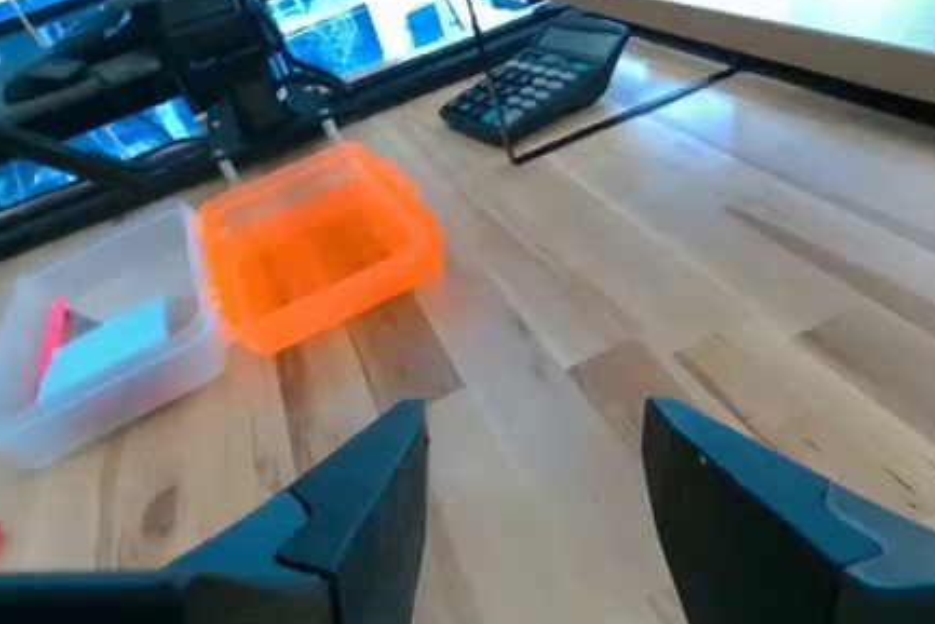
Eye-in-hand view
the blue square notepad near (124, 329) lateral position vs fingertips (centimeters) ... 22 left
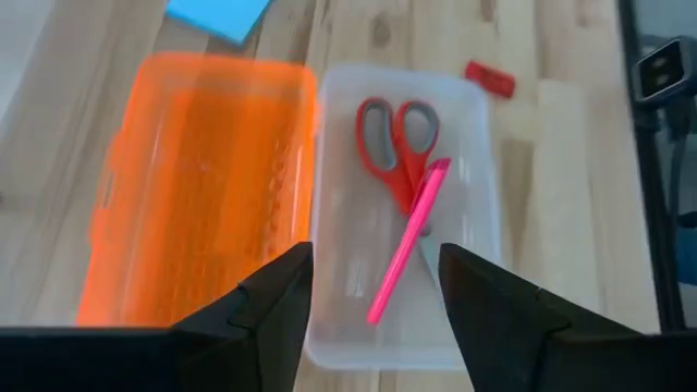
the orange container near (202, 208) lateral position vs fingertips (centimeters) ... 13 left
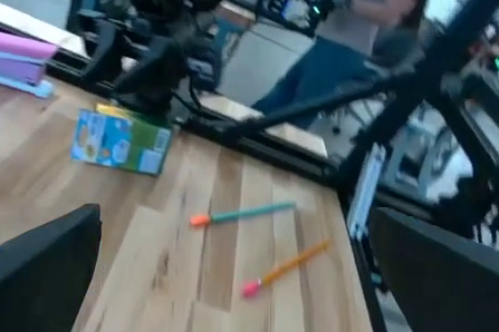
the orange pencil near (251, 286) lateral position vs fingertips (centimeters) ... 4 right
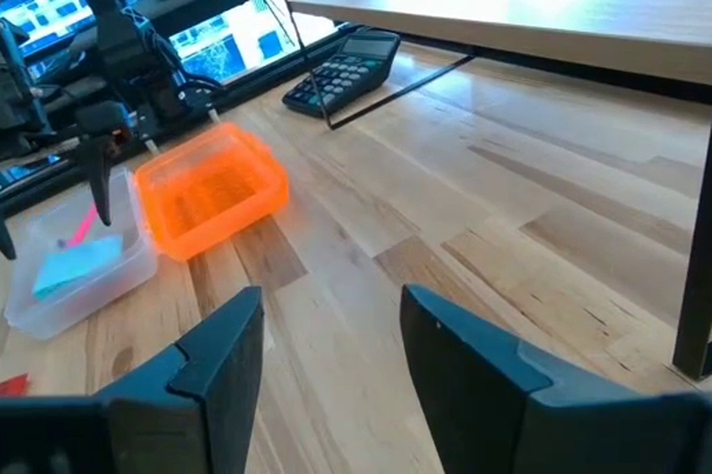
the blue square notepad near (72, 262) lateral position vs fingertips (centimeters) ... 22 left
